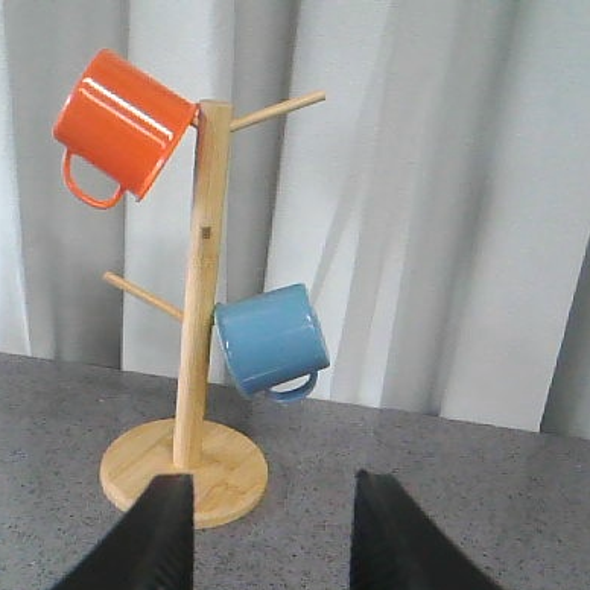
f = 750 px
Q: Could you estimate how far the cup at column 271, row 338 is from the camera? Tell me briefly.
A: The camera sees the cup at column 271, row 338 at a depth of 52.5 cm.
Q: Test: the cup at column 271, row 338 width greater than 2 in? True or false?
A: True
